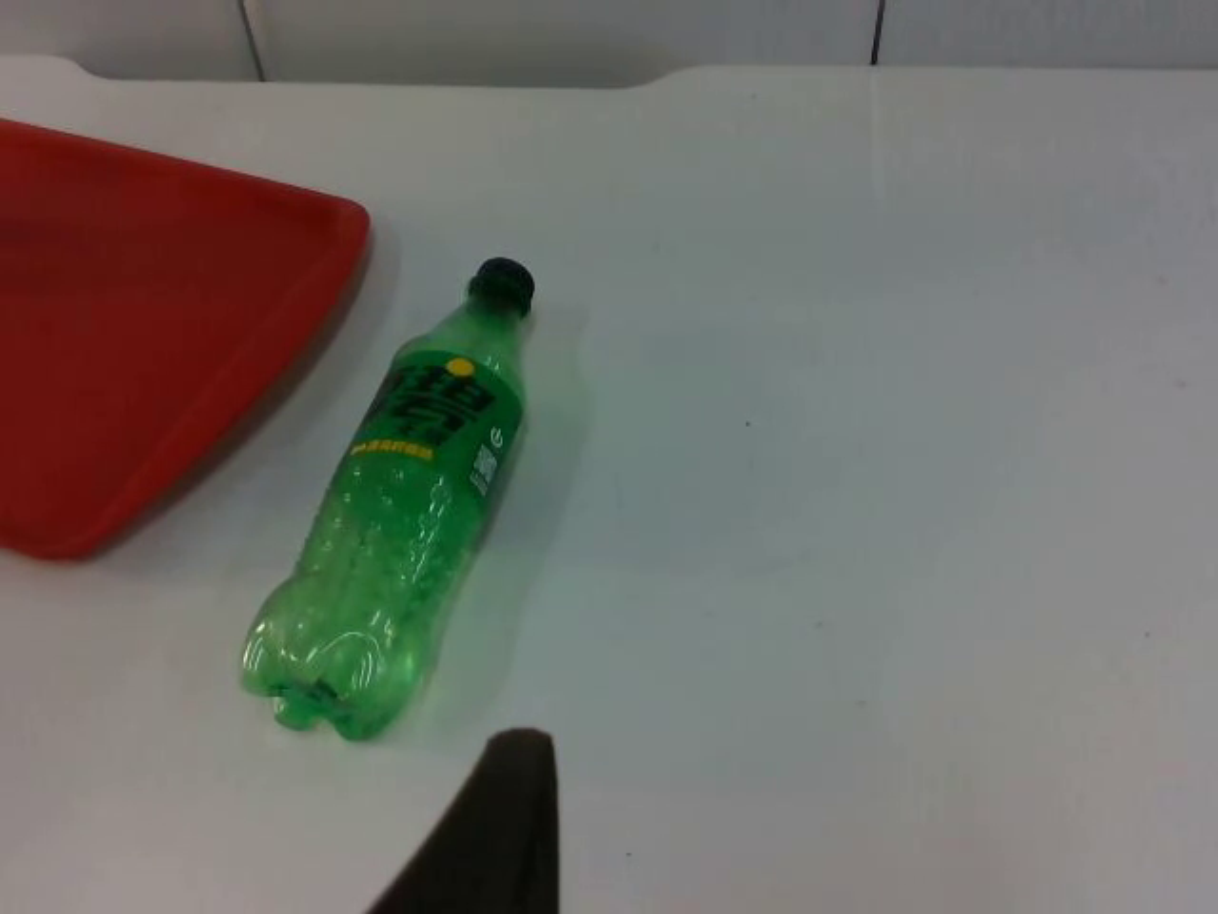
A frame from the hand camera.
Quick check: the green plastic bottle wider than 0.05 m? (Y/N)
Y
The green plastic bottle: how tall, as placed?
approx. 0.060 m
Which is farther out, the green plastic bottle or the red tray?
the red tray
